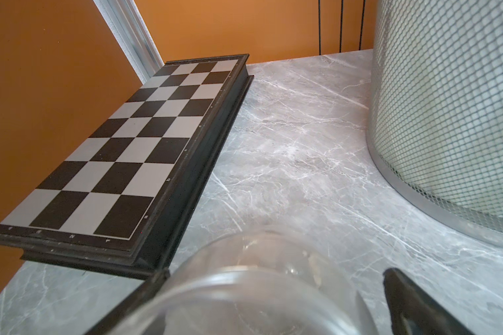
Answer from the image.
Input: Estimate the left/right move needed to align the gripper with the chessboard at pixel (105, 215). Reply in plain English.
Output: That's 14.5 cm left.
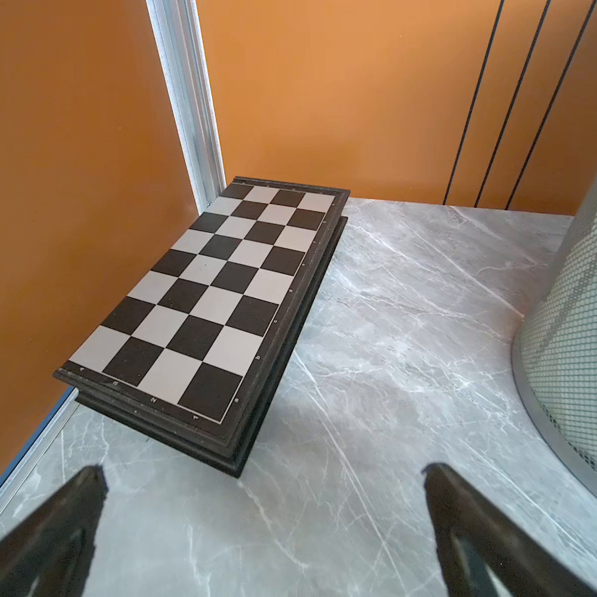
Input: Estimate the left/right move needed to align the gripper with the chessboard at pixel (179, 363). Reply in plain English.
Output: That's 6.7 cm left.
